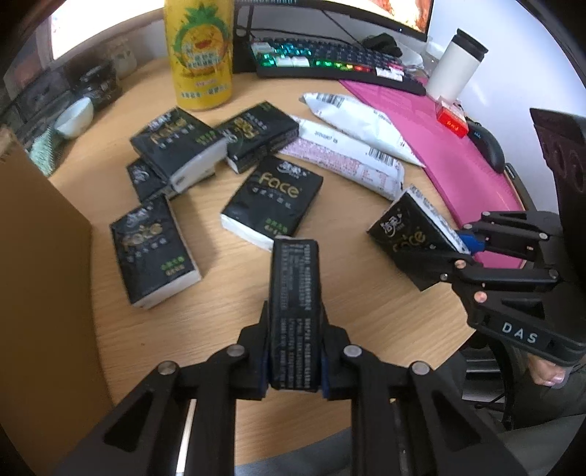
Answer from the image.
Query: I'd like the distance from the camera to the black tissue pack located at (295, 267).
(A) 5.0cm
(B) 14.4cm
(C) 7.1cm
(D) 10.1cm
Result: (D) 10.1cm
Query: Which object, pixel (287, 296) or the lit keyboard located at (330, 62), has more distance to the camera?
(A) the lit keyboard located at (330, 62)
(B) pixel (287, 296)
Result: (A) the lit keyboard located at (330, 62)
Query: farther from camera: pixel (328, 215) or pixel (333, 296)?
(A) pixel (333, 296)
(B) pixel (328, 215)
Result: (B) pixel (328, 215)
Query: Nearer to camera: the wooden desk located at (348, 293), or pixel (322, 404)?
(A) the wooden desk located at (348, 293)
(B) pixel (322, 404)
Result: (B) pixel (322, 404)
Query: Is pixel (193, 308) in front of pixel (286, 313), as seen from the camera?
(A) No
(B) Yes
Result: (A) No
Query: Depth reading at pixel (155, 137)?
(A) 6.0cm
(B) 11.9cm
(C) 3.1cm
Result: (B) 11.9cm
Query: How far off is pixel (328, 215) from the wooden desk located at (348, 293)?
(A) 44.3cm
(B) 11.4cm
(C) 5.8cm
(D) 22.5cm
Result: (C) 5.8cm
